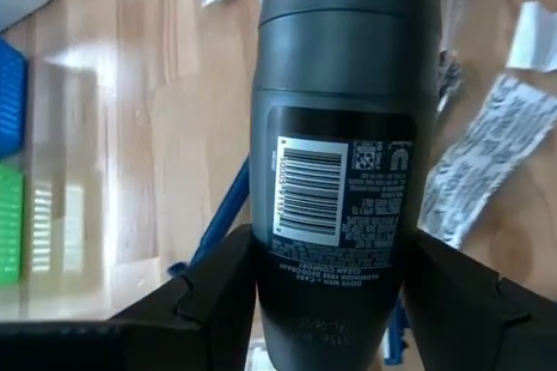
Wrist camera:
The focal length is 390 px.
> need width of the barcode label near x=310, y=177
1.5 centimeters.
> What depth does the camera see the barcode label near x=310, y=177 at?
8.2 centimeters.
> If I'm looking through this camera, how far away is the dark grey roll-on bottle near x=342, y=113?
7.8 centimeters.
